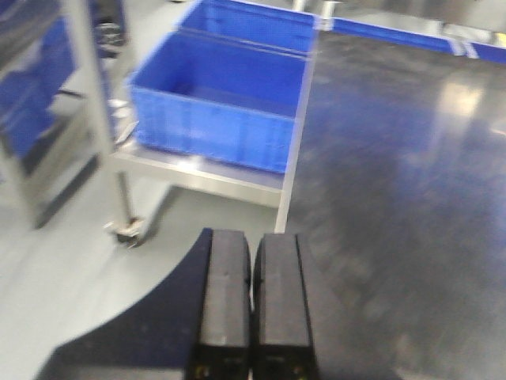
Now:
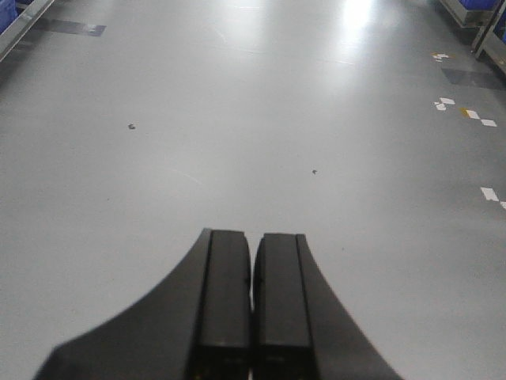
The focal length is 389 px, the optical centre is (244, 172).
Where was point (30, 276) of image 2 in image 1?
out of view
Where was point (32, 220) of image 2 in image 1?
out of view
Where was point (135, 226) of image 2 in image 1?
out of view
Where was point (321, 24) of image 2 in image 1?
[143, 27]
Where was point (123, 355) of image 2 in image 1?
on the gripper
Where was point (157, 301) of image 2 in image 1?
on the gripper
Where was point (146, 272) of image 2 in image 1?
out of view
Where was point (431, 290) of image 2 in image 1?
hidden
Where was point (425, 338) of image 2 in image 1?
hidden
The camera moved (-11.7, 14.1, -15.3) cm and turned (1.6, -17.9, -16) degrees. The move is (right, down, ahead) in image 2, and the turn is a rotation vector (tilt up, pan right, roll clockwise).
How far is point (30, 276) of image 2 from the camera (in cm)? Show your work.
In image 1: out of view, so can't triangulate
Depth by eye ≈ 111.6 cm
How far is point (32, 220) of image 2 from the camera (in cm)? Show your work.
In image 1: out of view, so can't triangulate
Depth by eye ≈ 125.4 cm
